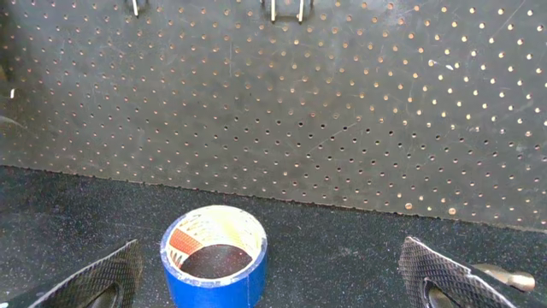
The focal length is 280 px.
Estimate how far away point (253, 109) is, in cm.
33.6
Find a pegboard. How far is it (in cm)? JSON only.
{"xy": [367, 108], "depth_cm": 31.4}
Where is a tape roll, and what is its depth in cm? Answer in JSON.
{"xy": [217, 226], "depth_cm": 28.3}
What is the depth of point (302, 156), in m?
0.348
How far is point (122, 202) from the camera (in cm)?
36.5
